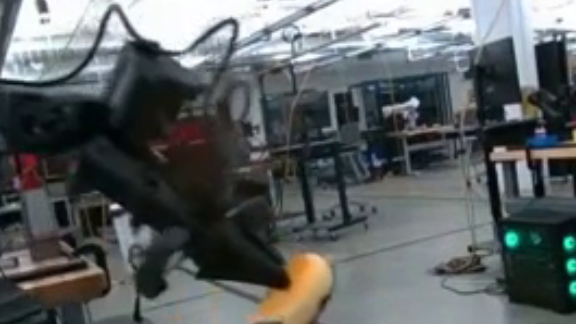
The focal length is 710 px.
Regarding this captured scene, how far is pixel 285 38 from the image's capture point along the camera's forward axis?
5558 millimetres

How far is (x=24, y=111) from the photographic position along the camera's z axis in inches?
25.93

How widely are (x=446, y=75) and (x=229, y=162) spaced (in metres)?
5.10

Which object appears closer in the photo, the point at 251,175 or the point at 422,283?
the point at 251,175

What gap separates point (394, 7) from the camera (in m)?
5.42

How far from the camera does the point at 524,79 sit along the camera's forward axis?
391.1 centimetres

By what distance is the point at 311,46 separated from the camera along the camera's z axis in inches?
218.73

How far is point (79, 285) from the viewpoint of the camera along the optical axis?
1.90 m

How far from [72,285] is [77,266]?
0.16 meters

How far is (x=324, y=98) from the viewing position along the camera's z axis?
218.31 inches

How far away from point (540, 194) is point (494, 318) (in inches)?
33.52

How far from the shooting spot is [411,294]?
4.05 metres

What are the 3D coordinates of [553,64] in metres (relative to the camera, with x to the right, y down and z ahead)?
(1.449, -0.533, 3.806)

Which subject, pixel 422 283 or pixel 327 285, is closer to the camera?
pixel 327 285

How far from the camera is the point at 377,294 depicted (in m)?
4.19

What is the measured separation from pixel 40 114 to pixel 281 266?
0.25 metres

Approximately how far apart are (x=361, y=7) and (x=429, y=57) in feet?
2.11

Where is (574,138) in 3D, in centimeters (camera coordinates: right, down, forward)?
(144.5, -12.2, 346.7)

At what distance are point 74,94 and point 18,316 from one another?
0.755 ft

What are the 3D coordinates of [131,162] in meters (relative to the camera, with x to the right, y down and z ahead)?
(-0.133, 0.001, 0.625)
